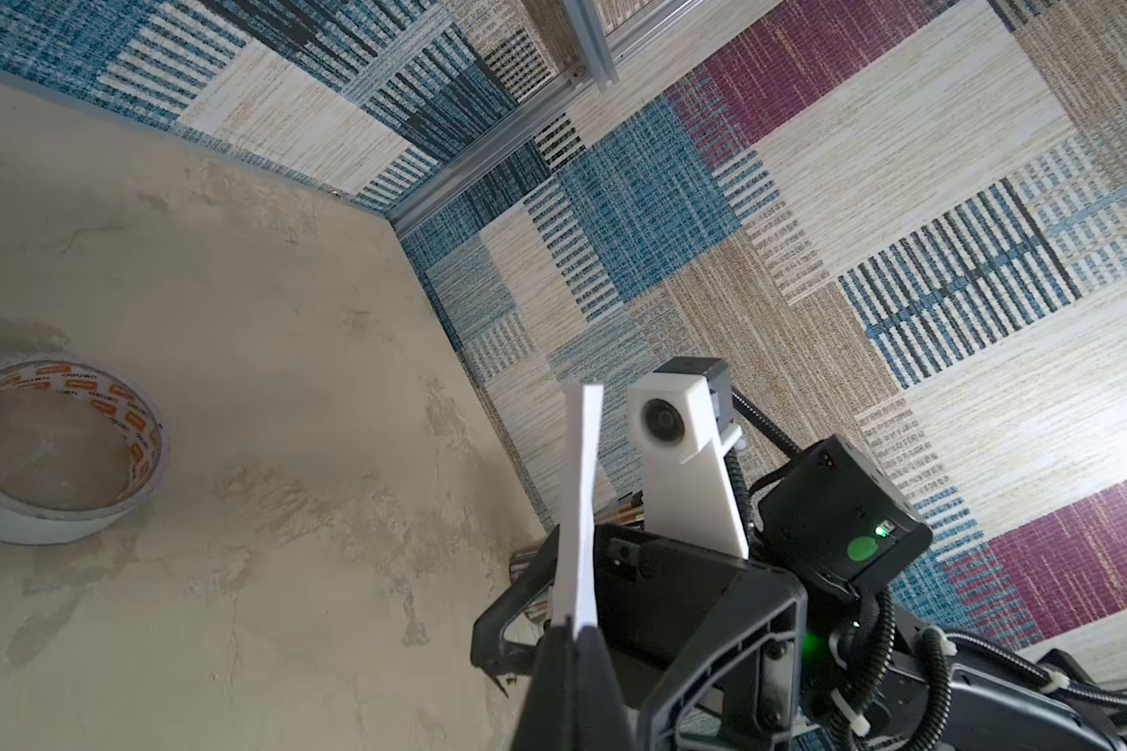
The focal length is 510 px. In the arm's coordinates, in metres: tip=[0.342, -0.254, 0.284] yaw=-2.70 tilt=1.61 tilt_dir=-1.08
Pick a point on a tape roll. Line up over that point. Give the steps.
Tape roll: at (35, 464)
Going straight down, the gripper lands: below the picture
Error right in the picture ≈ -0.106 m
Error up in the picture ≈ 0.160 m
Picture right, in the arm's axes = (cos(yaw), sin(yaw)) = (cos(-2.70), sin(-2.70)) = (-0.904, -0.427)
Picture up, in the arm's axes = (-sin(yaw), cos(yaw)) = (0.427, -0.904)
Move = error right × picture right + error up × picture up = -0.106 × (-0.904, -0.427) + 0.160 × (0.427, -0.904) = (0.164, -0.099) m
New position = tip + move = (0.342, -0.254) + (0.164, -0.099) = (0.506, -0.353) m
Length of the move = √(0.164² + (-0.099)²) = 0.192 m
Lined up already (within 0.02 m)? 0.192 ≥ 0.02, so no
